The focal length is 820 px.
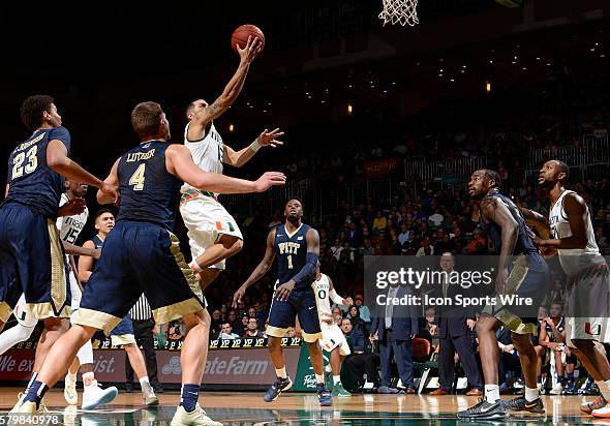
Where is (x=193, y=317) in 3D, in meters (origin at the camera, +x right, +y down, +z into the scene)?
(-0.74, 0.70, 5.51)

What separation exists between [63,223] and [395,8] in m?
7.03

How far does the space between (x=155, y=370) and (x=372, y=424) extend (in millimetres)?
7195

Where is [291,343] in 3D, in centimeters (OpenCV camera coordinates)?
(-25, 238, 1497)

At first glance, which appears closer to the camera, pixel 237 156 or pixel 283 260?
pixel 237 156

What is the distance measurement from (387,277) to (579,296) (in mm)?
10358

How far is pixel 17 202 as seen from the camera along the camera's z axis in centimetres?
643

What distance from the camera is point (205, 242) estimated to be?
7545 mm

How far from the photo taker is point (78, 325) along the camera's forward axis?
5.38 meters

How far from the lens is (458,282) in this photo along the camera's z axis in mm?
14759

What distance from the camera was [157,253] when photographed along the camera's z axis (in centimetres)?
531

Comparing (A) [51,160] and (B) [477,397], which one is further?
(B) [477,397]

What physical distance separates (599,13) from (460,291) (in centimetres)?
1070

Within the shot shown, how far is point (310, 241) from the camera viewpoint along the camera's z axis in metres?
10.2

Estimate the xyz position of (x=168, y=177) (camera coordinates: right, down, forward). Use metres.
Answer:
(-0.93, -0.24, 5.56)

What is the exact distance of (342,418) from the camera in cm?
736

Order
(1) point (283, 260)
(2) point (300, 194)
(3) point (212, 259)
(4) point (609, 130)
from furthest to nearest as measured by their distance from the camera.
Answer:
(2) point (300, 194)
(4) point (609, 130)
(1) point (283, 260)
(3) point (212, 259)

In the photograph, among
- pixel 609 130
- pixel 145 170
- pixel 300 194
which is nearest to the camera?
pixel 145 170

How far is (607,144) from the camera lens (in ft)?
68.2

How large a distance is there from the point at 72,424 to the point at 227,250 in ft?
6.52

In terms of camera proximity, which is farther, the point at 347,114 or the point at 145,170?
the point at 347,114

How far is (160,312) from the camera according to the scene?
5334mm

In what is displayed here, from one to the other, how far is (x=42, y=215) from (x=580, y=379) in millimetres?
9576
